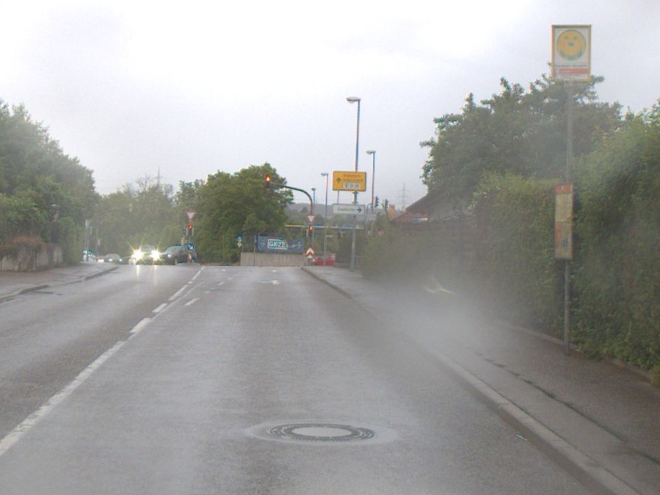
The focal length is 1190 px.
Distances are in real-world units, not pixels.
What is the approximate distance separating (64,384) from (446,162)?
15.4 m

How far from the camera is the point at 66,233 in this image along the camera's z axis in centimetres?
5032

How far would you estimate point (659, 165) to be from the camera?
10969 mm

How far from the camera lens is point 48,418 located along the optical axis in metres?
9.30

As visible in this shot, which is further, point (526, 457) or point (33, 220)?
point (33, 220)

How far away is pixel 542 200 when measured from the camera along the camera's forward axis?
15.7 m

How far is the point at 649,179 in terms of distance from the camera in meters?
11.1

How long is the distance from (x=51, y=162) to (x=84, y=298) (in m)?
36.2

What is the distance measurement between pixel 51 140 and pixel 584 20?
65016 millimetres

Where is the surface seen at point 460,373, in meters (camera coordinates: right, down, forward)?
(1.36, 1.26, 12.48)

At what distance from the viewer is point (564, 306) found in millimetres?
14645

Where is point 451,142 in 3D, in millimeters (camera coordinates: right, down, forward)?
(2689, -2218, 26489)

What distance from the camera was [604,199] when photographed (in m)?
12.3

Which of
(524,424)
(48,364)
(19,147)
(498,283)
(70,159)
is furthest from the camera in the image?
(19,147)

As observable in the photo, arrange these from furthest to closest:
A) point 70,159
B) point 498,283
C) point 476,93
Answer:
point 70,159
point 476,93
point 498,283

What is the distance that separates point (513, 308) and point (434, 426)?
8.94 meters

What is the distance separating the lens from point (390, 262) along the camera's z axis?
3343 centimetres

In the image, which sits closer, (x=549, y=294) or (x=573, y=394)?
(x=573, y=394)

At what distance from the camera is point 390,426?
30.7 ft

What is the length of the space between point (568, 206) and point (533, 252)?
87.1 inches

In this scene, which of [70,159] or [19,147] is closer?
[70,159]

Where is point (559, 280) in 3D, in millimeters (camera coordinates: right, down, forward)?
(2775, 387, 14499)

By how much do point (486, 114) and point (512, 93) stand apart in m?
1.39
